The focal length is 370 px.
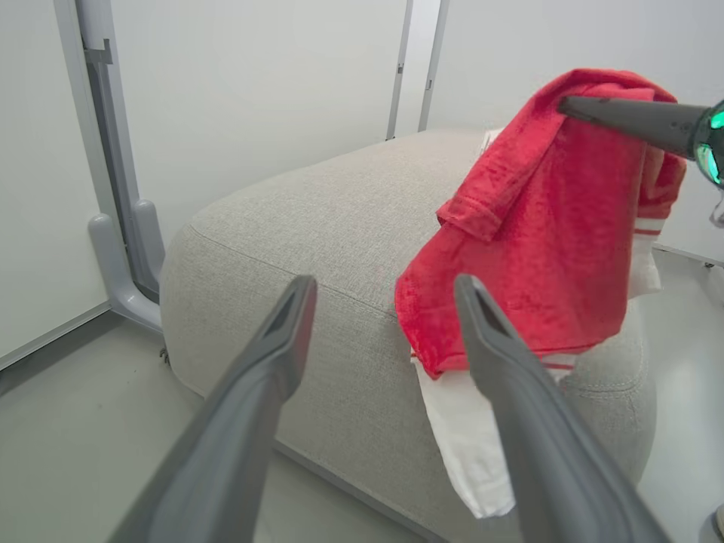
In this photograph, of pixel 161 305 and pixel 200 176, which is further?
pixel 200 176

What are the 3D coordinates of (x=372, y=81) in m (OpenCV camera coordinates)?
(0.037, -0.656, 1.242)

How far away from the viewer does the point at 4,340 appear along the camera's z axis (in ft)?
1.899

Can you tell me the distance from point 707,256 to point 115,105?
5.736 ft

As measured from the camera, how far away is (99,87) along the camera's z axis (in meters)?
0.575

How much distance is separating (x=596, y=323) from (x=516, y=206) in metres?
0.089

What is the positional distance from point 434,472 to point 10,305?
647 millimetres

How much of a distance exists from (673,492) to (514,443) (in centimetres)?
76.9

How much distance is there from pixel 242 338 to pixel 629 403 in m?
0.371

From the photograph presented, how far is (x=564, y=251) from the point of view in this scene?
22.1 cm

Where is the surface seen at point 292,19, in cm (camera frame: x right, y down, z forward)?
(-16.1, -58.3, 84.0)

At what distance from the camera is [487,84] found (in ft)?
3.914

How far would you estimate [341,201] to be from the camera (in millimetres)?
472

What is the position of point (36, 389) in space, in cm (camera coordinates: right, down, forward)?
(-53.3, 19.4, 63.5)

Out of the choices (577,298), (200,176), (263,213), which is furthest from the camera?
(200,176)

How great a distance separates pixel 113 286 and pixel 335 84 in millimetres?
782

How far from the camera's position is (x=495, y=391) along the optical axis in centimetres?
7.4

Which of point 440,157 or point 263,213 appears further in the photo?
point 440,157

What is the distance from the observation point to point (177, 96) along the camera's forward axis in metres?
0.687

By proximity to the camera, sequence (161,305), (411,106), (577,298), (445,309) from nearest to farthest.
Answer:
1. (577,298)
2. (445,309)
3. (161,305)
4. (411,106)

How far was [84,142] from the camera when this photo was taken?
0.584 meters

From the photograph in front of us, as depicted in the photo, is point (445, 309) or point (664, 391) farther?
point (664, 391)

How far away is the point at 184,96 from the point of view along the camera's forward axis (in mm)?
699
